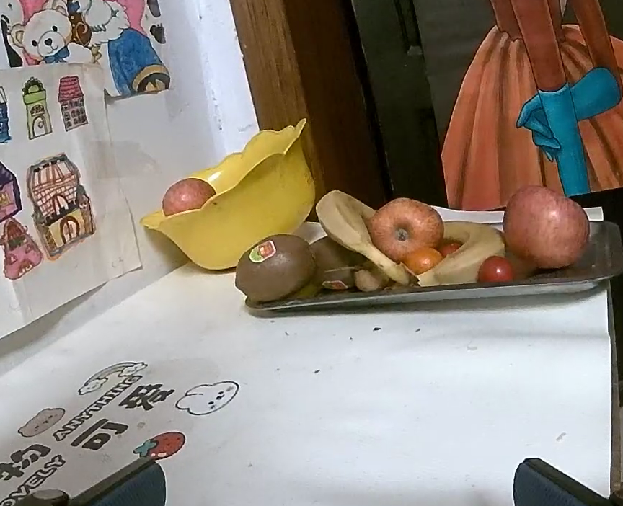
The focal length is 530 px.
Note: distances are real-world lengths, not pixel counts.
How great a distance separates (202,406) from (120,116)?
433mm

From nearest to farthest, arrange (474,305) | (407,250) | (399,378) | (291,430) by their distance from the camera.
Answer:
1. (291,430)
2. (399,378)
3. (474,305)
4. (407,250)

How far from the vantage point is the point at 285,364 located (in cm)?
34.7

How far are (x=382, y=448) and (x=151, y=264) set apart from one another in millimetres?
472

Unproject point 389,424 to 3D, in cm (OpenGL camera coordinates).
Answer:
(3.8, -8.5, -25.6)

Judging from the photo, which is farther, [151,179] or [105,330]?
[151,179]

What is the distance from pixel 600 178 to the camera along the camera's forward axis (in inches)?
38.42

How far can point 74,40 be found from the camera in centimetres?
55.7

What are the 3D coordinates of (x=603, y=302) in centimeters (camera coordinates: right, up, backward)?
(19.3, -2.8, -32.0)

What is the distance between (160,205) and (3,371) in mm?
298

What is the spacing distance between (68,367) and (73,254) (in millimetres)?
148

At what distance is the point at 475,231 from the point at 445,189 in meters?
0.55

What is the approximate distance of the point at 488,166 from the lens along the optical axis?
37.63 inches

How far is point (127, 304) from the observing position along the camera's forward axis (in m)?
0.57

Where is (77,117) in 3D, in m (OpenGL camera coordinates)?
(-0.263, 0.160, -0.558)

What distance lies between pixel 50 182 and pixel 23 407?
252 mm

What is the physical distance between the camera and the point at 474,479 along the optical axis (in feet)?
0.66

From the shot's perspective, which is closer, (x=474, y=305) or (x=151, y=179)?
(x=474, y=305)

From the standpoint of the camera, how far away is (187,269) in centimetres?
66.0

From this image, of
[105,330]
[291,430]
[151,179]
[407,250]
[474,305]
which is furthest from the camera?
[151,179]

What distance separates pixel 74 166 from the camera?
552mm

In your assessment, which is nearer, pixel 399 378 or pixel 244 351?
pixel 399 378

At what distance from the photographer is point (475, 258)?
1.243ft
